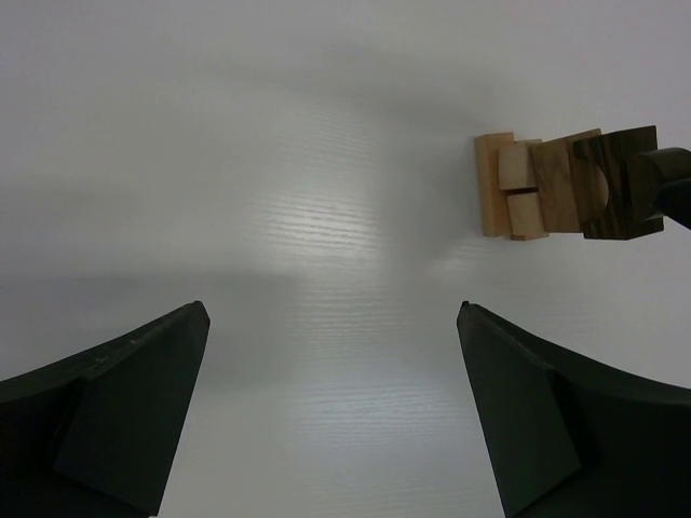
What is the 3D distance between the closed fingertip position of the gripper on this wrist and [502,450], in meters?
0.07

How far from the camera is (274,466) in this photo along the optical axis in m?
0.28

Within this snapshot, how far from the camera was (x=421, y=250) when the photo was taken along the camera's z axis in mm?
305

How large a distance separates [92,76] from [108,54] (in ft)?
0.05

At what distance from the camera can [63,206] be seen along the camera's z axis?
0.23m

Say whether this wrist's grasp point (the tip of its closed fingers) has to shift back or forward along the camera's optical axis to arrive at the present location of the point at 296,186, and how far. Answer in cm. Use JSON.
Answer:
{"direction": "forward", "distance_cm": 12.5}

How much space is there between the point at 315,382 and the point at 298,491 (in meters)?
0.08

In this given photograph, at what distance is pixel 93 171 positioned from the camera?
23.8 centimetres

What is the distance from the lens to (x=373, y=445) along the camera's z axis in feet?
0.99

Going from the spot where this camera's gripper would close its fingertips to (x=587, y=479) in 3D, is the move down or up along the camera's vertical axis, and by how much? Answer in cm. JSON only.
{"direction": "down", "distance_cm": 1.8}

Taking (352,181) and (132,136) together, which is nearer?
(132,136)

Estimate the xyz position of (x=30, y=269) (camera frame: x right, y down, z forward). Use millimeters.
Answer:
(-177, 5, 232)

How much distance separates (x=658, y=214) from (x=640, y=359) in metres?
0.22

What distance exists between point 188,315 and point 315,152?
0.17 meters

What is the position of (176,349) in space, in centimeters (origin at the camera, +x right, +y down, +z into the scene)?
(-5.0, 2.6, 12.2)

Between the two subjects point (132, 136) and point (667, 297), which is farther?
point (667, 297)

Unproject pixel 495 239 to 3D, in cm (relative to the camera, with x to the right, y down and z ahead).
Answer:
(11.1, -1.6, 32.4)

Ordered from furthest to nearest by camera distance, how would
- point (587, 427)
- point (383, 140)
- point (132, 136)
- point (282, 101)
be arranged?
point (383, 140)
point (282, 101)
point (132, 136)
point (587, 427)

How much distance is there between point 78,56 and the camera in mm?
233

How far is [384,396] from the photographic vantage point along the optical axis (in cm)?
30.4

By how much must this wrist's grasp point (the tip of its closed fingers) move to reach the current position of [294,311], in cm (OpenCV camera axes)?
(-3.0, 1.6, 13.0)

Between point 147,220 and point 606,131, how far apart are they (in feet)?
1.18

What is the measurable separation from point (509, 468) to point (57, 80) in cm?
28.0

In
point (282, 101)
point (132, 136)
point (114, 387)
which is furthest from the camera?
point (282, 101)

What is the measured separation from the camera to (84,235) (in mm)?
239

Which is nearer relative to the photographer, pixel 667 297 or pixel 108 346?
pixel 108 346

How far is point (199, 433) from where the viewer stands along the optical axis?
0.871ft
